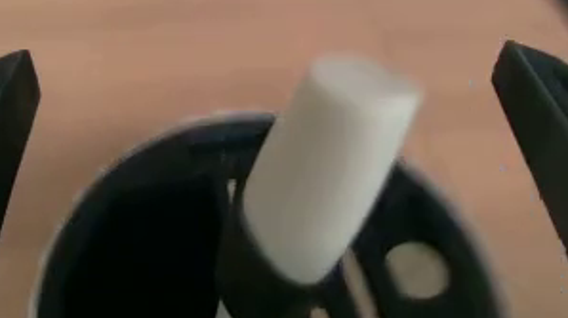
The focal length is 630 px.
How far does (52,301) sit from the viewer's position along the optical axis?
0.570 ft

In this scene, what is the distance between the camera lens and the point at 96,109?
452 millimetres

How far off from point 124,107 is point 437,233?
31.2 cm

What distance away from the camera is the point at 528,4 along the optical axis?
0.625 m

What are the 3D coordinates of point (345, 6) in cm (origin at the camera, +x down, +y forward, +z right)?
(-14.1, 57.7, 5.6)

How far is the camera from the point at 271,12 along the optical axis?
1.818 feet

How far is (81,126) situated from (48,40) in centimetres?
10.0

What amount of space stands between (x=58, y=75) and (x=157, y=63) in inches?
3.07

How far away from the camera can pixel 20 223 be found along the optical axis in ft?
1.245

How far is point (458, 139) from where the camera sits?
49.3cm

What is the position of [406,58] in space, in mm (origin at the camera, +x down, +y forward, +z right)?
(-87, 545, 104)

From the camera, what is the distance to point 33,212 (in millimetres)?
389

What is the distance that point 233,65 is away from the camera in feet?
1.648

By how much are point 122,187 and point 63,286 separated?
0.037 meters

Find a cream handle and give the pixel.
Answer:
[330,157]
